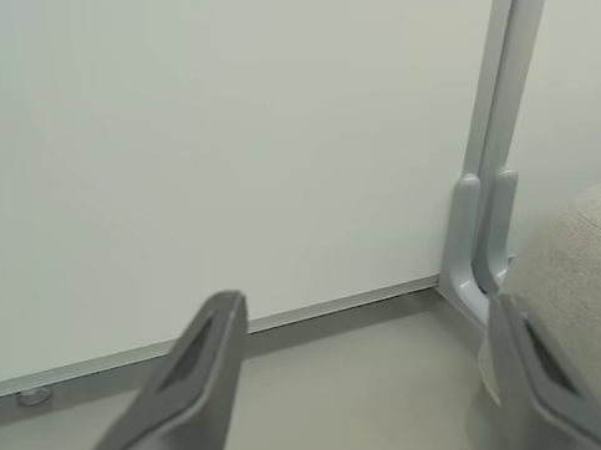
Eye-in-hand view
Could you estimate how far point (261, 34) is from the camera?
26.0 inches
Say the depth of point (110, 397).
30.4 inches
Calculate the distance from point (110, 397) to point (50, 27).
17.2 inches
How far is point (586, 422) from where the picture was taken?
3.2 inches
camera to point (464, 105) distance pls
31.6 inches
which one closer to camera, point (141, 114) or point (118, 369)?
Point (141, 114)
